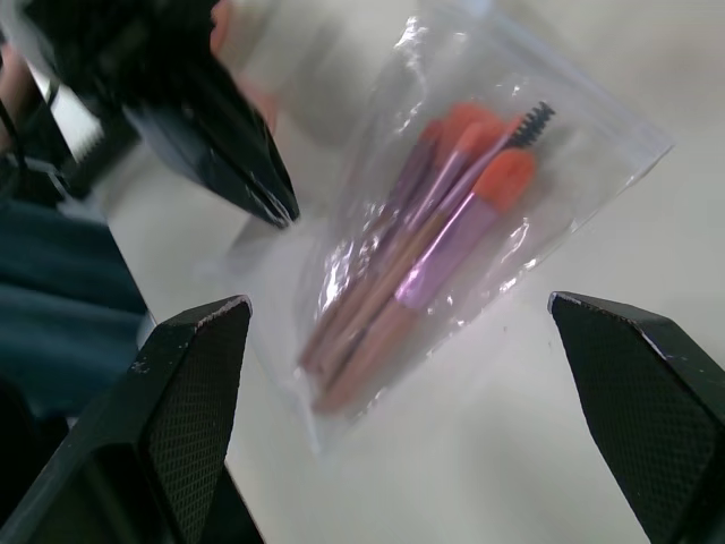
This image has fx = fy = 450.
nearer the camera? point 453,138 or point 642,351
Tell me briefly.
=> Point 642,351 is the nearer one.
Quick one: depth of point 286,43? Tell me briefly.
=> Maybe 22.7 cm.
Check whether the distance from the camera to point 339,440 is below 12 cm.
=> no
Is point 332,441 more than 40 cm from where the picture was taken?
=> no
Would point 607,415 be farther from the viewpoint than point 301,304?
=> no
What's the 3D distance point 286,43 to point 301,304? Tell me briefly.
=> Around 13.6 cm.
